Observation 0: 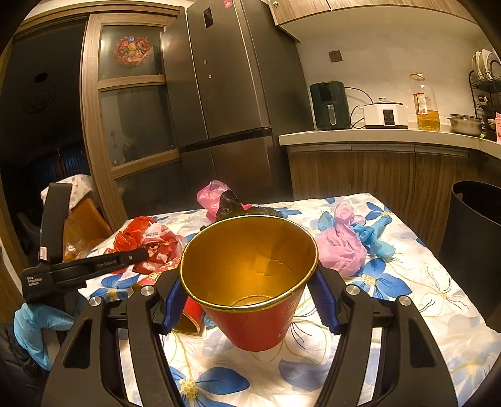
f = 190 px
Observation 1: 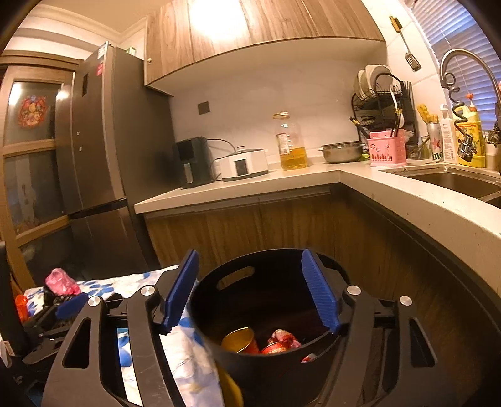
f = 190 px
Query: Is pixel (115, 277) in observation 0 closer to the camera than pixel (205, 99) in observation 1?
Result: Yes
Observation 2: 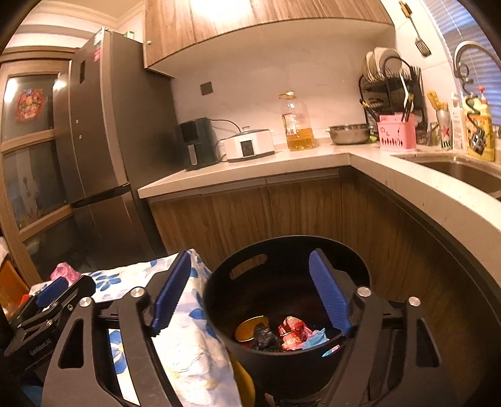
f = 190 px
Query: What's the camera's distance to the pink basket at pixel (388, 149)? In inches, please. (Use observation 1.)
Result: Roughly 21.1 inches
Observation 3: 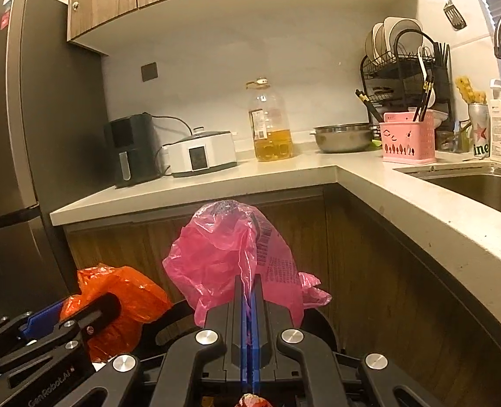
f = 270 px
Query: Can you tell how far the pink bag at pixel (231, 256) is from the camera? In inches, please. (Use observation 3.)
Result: Roughly 5.1 inches
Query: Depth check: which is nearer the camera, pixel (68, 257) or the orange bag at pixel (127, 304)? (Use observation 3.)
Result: The orange bag at pixel (127, 304)
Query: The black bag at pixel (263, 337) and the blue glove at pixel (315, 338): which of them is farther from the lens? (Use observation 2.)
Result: The blue glove
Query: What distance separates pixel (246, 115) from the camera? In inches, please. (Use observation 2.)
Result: Roughly 46.6 inches
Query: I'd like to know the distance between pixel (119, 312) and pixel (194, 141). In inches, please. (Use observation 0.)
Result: Roughly 45.6 inches
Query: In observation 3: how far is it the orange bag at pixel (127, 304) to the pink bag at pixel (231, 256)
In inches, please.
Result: Roughly 3.2 inches
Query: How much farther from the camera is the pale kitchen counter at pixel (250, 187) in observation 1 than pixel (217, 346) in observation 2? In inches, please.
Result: 20.1 inches
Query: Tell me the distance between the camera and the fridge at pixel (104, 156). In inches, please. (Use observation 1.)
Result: Roughly 28.3 inches
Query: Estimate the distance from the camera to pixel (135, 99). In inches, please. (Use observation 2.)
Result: Roughly 32.6 inches
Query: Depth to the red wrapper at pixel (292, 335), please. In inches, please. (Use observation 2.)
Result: Roughly 12.5 inches
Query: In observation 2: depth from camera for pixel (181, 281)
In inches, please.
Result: Roughly 3.8 inches
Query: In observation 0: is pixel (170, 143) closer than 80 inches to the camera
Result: Yes
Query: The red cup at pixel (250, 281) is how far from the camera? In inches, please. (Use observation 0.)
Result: Roughly 5.4 inches
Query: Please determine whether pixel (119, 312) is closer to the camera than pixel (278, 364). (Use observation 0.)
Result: Yes
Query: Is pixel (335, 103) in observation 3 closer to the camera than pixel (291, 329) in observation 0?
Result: No
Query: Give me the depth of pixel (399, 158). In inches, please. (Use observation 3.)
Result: Roughly 24.6 inches
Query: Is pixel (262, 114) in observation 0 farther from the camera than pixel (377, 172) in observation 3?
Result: Yes
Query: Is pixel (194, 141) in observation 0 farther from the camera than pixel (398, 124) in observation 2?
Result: Yes
